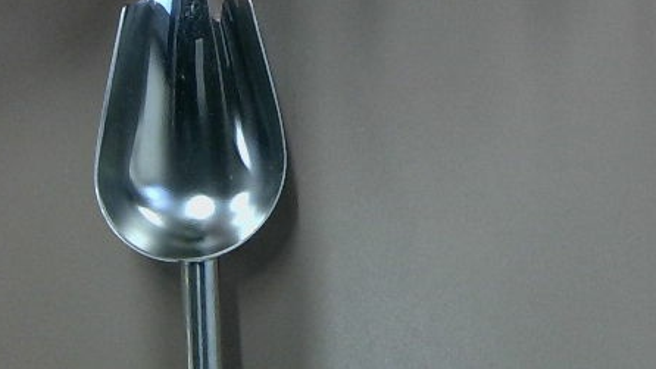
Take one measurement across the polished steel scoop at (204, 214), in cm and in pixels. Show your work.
Actual span ≈ 8.4 cm
Edges: (99, 199), (262, 223)
Span in pixels = √((262 - 99)² + (223 - 199)²) = 165 px
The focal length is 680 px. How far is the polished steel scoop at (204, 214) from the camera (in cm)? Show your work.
Distance from the camera = focal length × actual span / span in pixels = 680 × 8.4 / 165 = 34.6 cm
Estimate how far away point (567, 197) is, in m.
0.393
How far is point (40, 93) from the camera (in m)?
0.386
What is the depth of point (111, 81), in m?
0.358
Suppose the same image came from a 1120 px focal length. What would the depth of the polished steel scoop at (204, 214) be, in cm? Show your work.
Distance from the camera = focal length × actual span / span in pixels = 1120 × 8.4 / 165 = 57.0 cm
